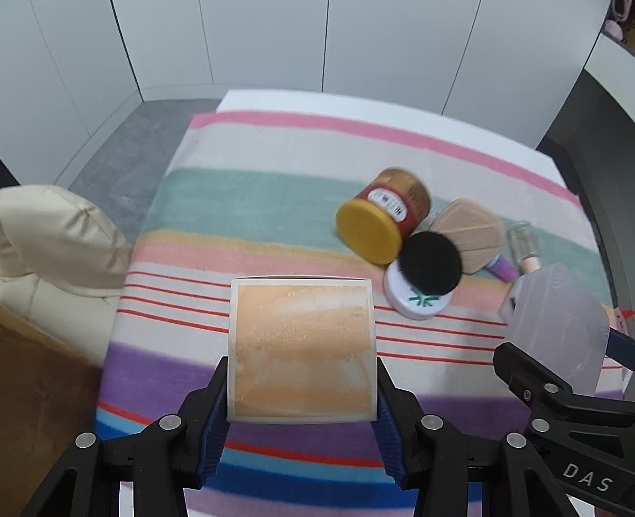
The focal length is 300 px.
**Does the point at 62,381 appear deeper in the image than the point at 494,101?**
Nope

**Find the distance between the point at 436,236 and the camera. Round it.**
23cm

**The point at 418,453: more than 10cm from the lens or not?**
Nope

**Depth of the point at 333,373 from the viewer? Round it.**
9cm

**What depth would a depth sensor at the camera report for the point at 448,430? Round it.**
7cm

